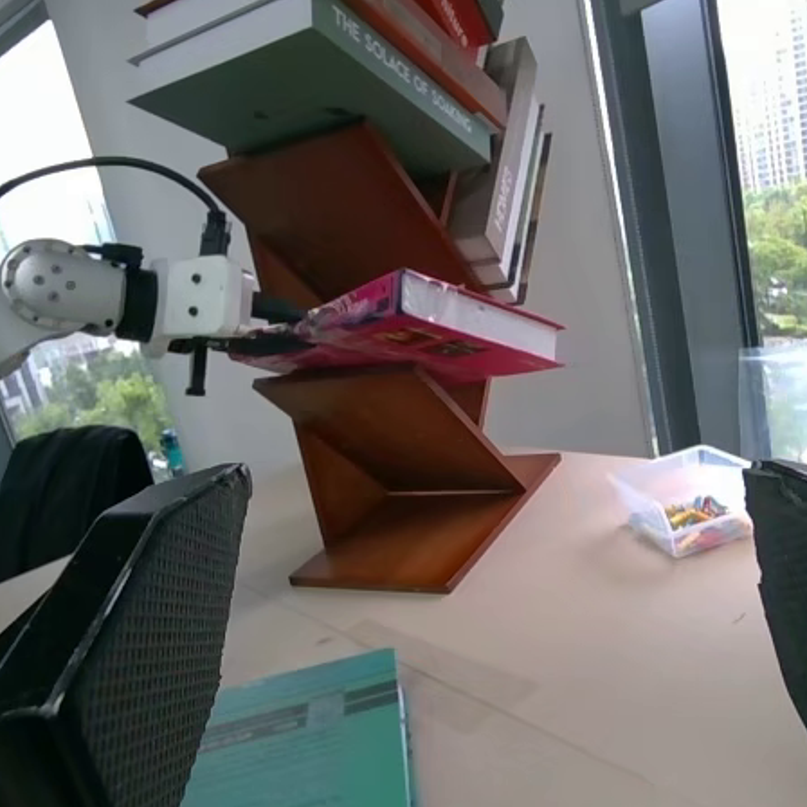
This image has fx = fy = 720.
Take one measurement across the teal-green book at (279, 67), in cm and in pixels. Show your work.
True size ~ 18.7 cm
Opposite edges: (147, 52), (441, 87)
Apparent size = sqrt((441 - 147)**2 + (87 - 52)**2) = 296 px
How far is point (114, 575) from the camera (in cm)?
6.7
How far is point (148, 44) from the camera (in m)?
0.43
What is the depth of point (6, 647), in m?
0.06
